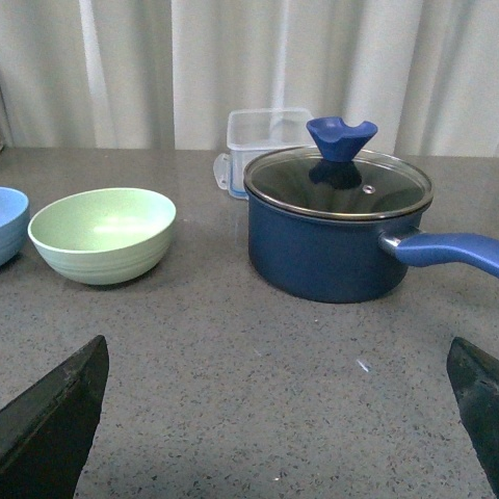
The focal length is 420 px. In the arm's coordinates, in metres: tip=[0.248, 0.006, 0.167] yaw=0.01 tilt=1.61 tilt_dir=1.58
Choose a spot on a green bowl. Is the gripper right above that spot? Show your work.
Green bowl: pixel (104, 236)
Going straight down, the gripper lands: below the image
Error right in the image ≈ -0.150 m
Error up in the image ≈ 0.316 m
Image right, in the arm's axes = (cos(yaw), sin(yaw)) = (cos(0.01), sin(0.01)) = (1.000, 0.010)
Image up, in the arm's axes = (-sin(yaw), cos(yaw)) = (-0.010, 1.000)
Move = error right * image right + error up * image up = -0.150 * (1.000, 0.010) + 0.316 * (-0.010, 1.000) = (-0.153, 0.315) m
Target = tip + move = (0.248, 0.006) + (-0.153, 0.315) = (0.095, 0.321) m
Length of the move = sqrt((-0.153)^2 + 0.315^2) = 0.350 m
Lined up (within 0.02 m)? 0.350 >= 0.02, so no
